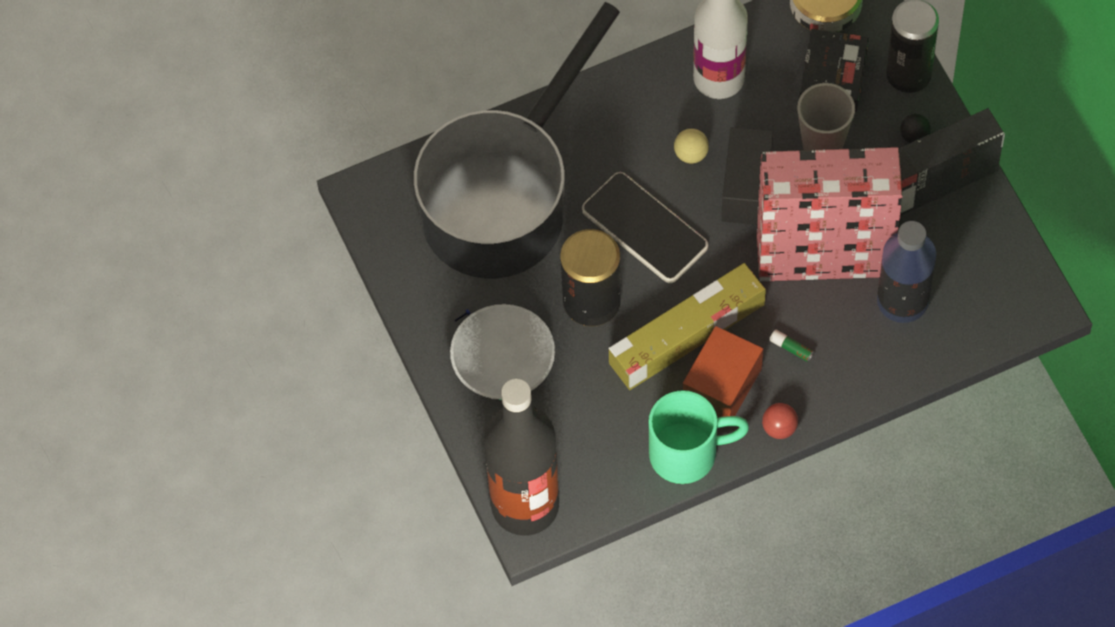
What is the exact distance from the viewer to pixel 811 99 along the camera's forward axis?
424.6 centimetres

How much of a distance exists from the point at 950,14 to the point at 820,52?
0.937 meters

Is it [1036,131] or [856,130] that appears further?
[1036,131]

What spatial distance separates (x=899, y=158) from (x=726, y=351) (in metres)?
0.299

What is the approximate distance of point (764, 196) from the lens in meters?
4.047

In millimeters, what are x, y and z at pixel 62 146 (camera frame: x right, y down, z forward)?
(-690, -232, 5160)

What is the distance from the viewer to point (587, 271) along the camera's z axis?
410.1 centimetres

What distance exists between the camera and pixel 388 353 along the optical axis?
501.1cm

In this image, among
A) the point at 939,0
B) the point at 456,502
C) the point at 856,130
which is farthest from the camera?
the point at 939,0

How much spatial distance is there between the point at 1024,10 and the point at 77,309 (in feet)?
4.601

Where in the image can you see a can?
(912, 45)

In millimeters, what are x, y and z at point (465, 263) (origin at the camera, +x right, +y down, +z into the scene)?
(-104, -57, 4210)

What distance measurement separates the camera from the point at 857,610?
15.860 ft

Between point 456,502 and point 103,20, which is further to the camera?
point 103,20

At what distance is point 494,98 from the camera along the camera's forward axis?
5176 mm

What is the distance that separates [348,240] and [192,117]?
97.1cm

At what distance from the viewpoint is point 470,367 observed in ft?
13.713

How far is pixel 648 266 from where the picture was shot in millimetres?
4232

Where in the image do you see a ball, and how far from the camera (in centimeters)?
[691, 145], 426.2 centimeters
